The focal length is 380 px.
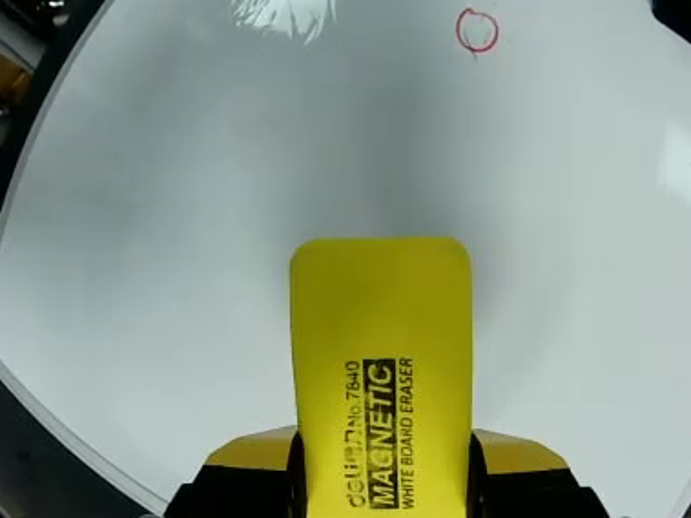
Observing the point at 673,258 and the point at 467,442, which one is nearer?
the point at 467,442

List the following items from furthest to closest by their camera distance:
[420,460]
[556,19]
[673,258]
1. [556,19]
2. [673,258]
3. [420,460]

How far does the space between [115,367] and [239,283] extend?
10.5cm

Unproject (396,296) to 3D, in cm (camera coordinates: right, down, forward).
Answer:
(1.3, 0.9, 9.6)

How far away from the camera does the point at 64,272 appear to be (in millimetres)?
216

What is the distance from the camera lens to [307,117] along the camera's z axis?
0.201 metres

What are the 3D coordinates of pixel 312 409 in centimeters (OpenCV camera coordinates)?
(-0.9, 3.8, 9.2)

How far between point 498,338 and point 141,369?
0.667 ft

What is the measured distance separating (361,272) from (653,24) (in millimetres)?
302

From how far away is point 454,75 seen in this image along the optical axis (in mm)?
193

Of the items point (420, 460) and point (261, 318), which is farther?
point (261, 318)

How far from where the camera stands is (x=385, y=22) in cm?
20.1

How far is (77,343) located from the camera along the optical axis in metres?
0.210

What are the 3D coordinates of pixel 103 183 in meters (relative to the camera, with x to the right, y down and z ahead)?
(-0.163, -0.050, 0.216)

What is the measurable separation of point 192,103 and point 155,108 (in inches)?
1.14

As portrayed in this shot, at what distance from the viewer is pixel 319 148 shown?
0.198 m

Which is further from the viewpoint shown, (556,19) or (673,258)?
(556,19)

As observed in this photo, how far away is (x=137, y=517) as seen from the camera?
194mm

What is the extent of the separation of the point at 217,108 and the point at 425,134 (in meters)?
0.122

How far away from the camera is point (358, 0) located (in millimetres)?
205

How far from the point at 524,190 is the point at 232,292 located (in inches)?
6.40

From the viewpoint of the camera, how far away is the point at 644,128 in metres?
0.176

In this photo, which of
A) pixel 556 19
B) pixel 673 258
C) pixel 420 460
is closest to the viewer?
pixel 420 460
